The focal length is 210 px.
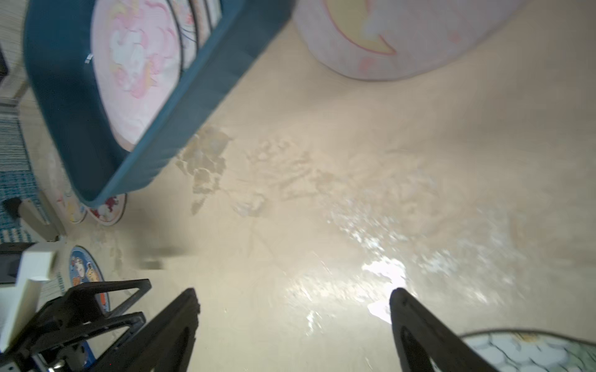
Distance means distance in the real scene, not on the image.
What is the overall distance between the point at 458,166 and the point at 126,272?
20.63 inches

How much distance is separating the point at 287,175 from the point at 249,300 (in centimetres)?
16.0

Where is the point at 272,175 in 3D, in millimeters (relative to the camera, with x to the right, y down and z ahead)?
(-24, -9, 224)

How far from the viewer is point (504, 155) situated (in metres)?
0.14

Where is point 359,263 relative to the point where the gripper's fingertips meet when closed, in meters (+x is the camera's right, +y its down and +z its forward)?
(0.061, 0.018, 0.101)

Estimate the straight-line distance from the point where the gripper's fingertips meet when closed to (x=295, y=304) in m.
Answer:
0.16

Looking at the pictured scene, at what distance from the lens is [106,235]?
0.41 metres

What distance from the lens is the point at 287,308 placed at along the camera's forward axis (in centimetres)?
24.0

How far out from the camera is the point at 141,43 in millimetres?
226

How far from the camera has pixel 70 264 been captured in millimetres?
507

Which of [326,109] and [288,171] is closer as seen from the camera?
[326,109]

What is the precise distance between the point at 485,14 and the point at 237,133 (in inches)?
8.68

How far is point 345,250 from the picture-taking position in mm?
201

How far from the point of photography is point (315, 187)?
0.20 m

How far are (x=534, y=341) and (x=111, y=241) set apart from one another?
0.58 m

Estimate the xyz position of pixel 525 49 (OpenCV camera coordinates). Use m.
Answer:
(0.147, -0.080, 0.132)

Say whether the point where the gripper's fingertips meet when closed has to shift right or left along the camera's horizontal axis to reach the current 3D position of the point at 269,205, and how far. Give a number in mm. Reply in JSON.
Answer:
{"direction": "left", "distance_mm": 28}

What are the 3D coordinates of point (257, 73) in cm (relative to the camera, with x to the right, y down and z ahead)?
(-3.8, -10.6, 21.4)

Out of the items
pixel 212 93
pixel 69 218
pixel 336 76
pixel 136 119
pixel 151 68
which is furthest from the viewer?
pixel 69 218

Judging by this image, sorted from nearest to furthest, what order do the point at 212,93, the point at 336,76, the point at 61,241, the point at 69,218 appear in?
1. the point at 336,76
2. the point at 212,93
3. the point at 69,218
4. the point at 61,241

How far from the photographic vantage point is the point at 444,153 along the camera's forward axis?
0.16 m

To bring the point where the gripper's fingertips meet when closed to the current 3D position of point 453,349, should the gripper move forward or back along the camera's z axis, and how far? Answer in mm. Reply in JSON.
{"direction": "back", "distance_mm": 33}

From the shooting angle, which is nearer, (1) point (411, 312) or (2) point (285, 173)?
(1) point (411, 312)

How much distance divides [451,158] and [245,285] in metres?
0.25

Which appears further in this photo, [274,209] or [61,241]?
[61,241]

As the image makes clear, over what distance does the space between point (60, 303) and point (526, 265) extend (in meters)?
0.46

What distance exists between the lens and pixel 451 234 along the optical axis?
0.16 metres
